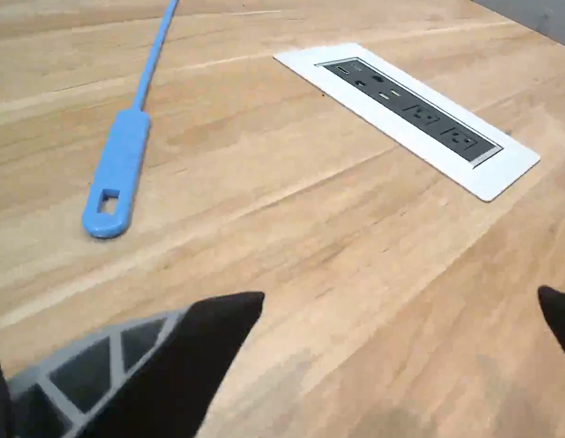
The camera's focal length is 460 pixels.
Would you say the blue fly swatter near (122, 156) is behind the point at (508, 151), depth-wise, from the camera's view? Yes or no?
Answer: no
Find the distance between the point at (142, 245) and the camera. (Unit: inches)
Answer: 9.5 in
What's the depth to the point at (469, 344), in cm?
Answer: 21.9 cm
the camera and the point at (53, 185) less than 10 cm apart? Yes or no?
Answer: no
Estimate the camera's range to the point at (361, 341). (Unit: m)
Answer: 0.215 m
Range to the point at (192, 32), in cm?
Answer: 44.1 cm
